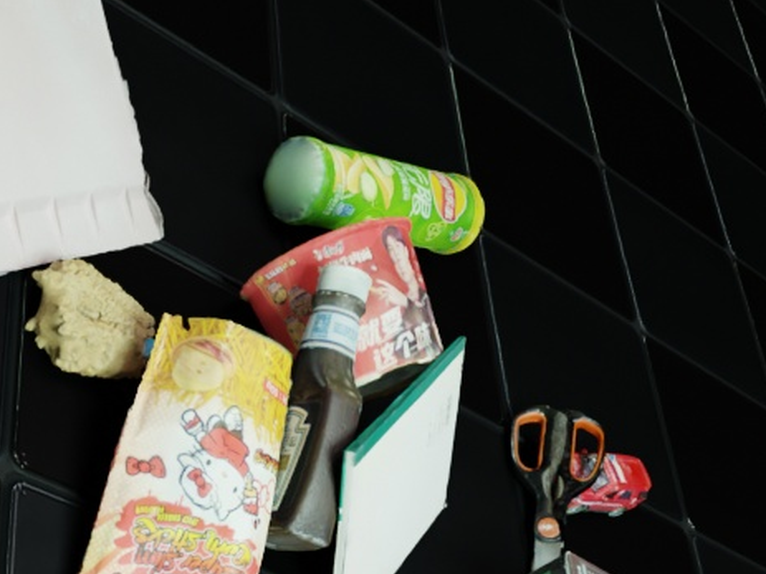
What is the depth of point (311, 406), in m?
1.003
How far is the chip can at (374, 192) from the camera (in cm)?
128.8
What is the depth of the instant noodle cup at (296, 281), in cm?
112.4
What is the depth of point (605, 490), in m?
1.312
